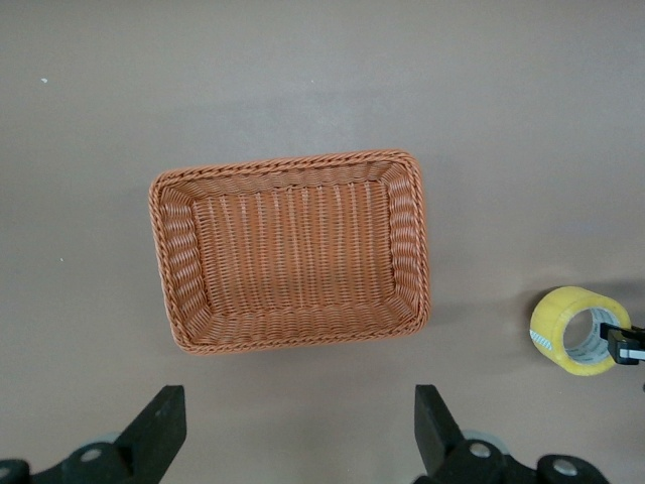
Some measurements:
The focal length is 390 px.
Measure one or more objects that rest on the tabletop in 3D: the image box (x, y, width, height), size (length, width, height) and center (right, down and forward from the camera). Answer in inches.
1. brown wicker basket: [149, 150, 281, 204], [13.2, 9.5, 2.6], [-1.4, 0.5, 20.6] in

